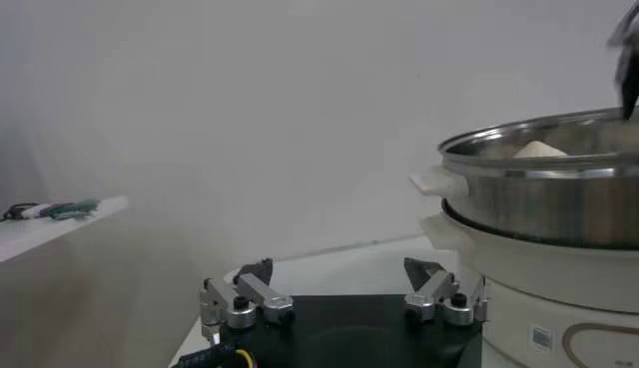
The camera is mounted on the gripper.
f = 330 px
Query: Depth-wise, which is further back, the spot at (71, 141) or the spot at (511, 234)?
Result: The spot at (71, 141) sits farther back.
Query: How much deeper does the spot at (61, 271) sit in the image than the spot at (396, 17) in cm? Roughly is fine.
Result: 11 cm farther.
Query: Give the depth of the spot at (63, 111) relative to the camera. I need it in cm. Roughly is fine.
Result: It's about 63 cm away.
Query: Distance, the spot at (61, 271) to the spot at (328, 200) in cm? Roughly is fine.
Result: ~60 cm
Query: From the camera, how far is the spot at (29, 154) in cm? Roughly is fine.
Result: Looks like 65 cm.
Query: Please report the distance between the lens and the spot at (328, 200). I need it in cm. Roughly is fine.
Result: About 67 cm.
